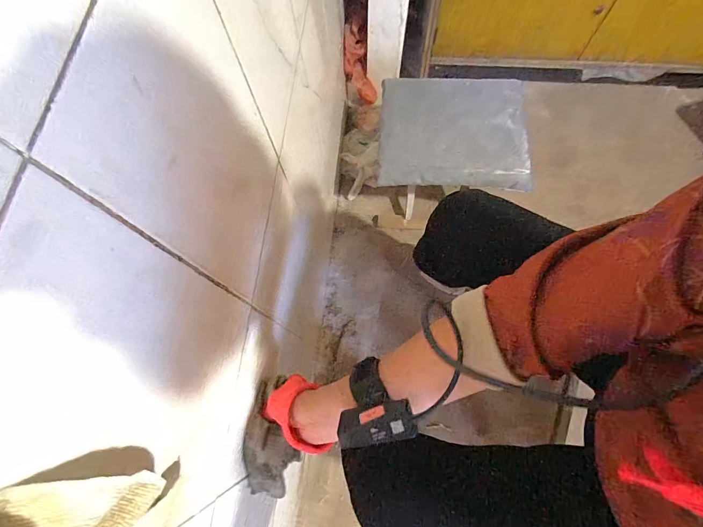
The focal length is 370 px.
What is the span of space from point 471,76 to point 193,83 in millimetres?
1092

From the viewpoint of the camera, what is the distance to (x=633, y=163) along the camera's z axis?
1.15 metres

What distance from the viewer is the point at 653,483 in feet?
0.67

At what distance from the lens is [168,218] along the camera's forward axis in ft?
0.85

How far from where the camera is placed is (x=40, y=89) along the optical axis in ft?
0.51

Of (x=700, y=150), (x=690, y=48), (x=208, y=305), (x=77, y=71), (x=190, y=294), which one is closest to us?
(x=77, y=71)

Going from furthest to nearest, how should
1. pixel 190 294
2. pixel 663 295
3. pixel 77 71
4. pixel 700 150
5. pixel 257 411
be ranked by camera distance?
pixel 700 150, pixel 257 411, pixel 190 294, pixel 663 295, pixel 77 71

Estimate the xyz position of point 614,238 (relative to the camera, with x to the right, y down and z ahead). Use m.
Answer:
(0.182, -0.017, 0.254)

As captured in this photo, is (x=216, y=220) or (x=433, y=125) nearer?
(x=216, y=220)

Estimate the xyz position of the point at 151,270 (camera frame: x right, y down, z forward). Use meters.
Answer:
(-0.132, 0.005, 0.243)

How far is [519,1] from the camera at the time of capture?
0.93 meters

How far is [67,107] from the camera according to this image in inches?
6.69

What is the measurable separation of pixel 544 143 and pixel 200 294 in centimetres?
117.9

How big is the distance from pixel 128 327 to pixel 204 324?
0.11m

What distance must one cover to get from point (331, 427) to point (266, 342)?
160 millimetres

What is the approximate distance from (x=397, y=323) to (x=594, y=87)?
100.3cm

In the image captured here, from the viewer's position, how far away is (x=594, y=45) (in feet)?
3.31

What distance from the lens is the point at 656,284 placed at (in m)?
0.21

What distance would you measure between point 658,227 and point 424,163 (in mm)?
602

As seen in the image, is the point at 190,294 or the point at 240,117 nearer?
the point at 190,294

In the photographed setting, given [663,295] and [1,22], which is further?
[663,295]

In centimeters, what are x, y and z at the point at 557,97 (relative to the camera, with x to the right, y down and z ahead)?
(65.6, -52.6, 117.0)

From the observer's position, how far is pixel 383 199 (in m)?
1.09
